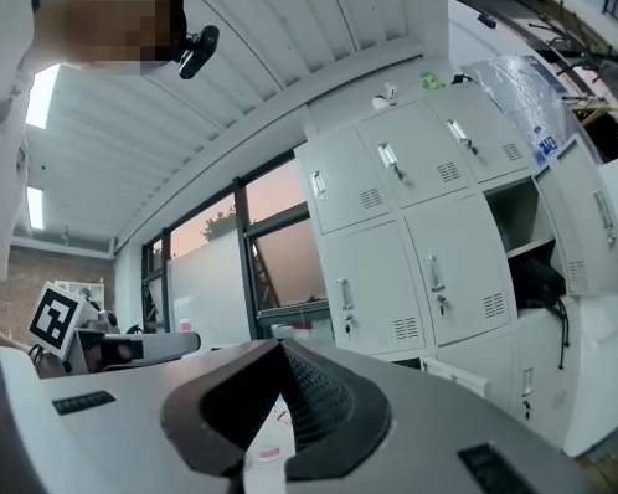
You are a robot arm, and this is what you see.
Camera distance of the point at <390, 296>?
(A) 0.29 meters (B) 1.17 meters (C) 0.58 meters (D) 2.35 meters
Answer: C
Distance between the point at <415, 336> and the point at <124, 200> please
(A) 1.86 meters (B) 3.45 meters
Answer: B
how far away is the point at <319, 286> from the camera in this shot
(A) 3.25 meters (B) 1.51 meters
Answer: B
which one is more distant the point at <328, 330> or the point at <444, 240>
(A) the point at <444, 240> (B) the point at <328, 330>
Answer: B
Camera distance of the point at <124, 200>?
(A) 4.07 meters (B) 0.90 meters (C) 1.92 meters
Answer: C
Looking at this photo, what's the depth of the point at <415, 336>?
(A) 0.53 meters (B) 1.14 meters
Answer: A
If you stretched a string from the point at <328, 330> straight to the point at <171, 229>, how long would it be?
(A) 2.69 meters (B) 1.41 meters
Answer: A
